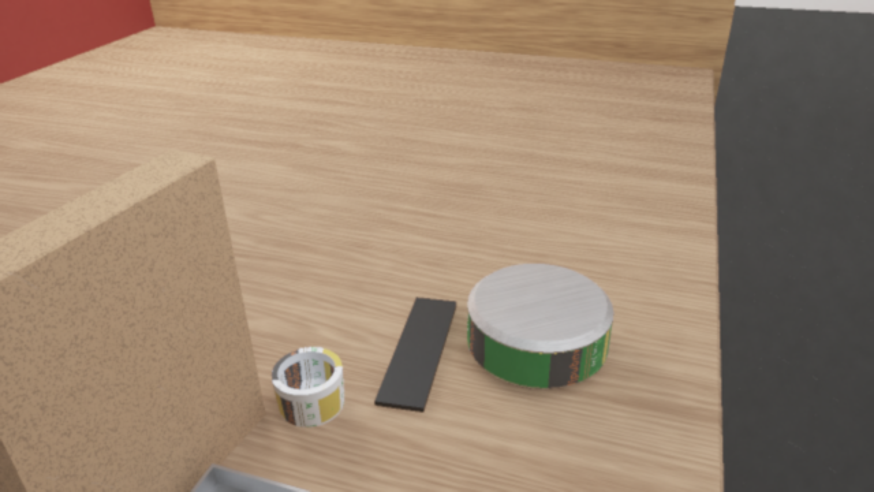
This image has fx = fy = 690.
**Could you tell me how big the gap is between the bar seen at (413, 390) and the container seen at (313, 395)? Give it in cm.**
1.7 centimetres

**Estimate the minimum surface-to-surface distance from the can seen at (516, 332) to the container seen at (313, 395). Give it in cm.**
7.8 centimetres

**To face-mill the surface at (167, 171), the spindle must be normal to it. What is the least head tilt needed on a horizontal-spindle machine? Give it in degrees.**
90°

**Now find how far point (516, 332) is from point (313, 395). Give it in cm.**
11.4 centimetres

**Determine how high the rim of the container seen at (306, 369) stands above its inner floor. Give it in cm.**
2.0 centimetres

